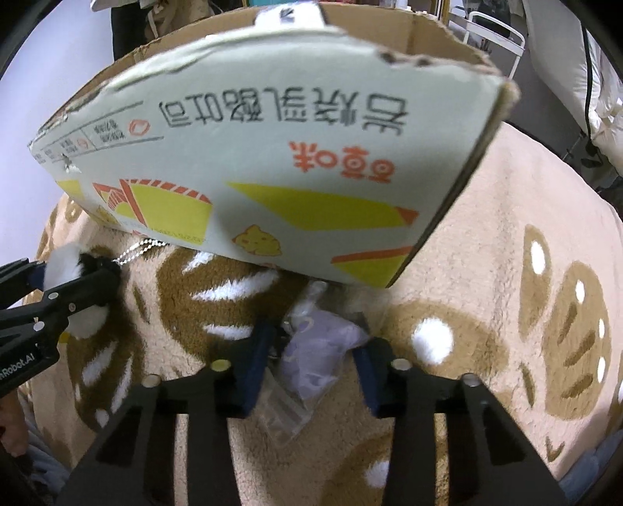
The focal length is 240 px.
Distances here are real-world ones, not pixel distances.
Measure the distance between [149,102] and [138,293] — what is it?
134 millimetres

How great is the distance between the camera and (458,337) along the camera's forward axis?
11.5cm

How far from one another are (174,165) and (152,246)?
106mm

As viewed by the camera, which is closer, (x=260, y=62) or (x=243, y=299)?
(x=260, y=62)

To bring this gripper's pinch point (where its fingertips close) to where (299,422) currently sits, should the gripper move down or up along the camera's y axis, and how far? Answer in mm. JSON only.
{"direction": "down", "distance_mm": 47}

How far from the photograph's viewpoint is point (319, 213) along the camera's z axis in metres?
0.07

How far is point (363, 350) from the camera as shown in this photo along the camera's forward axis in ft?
0.30

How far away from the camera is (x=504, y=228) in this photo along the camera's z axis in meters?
0.14

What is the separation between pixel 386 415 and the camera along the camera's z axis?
0.07 m

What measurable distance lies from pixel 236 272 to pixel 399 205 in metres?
0.10

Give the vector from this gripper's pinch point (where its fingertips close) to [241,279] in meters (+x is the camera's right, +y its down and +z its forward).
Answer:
(-0.041, -0.024, 0.006)

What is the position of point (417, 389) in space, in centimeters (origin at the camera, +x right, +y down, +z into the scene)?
(3.4, 4.2, 6.3)

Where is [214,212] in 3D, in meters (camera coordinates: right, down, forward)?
(-0.037, -0.018, 0.086)

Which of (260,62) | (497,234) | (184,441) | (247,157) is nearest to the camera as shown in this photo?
(260,62)

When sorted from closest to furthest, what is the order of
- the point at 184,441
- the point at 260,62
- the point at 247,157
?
the point at 260,62, the point at 247,157, the point at 184,441

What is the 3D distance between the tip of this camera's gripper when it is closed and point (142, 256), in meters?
0.12

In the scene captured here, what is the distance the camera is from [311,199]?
0.07m

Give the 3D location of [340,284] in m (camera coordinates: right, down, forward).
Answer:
(0.016, 0.014, 0.127)

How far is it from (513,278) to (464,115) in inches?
6.01

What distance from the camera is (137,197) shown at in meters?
0.09

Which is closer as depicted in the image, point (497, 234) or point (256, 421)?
point (256, 421)

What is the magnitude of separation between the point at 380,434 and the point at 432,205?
115 millimetres

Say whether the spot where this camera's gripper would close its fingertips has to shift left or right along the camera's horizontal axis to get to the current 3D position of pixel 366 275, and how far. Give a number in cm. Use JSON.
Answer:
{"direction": "right", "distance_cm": 2.4}

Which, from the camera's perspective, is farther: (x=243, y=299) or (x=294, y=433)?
(x=243, y=299)

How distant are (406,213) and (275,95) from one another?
0.05 m

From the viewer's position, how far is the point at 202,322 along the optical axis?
0.13m

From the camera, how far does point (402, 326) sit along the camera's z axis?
0.394 ft
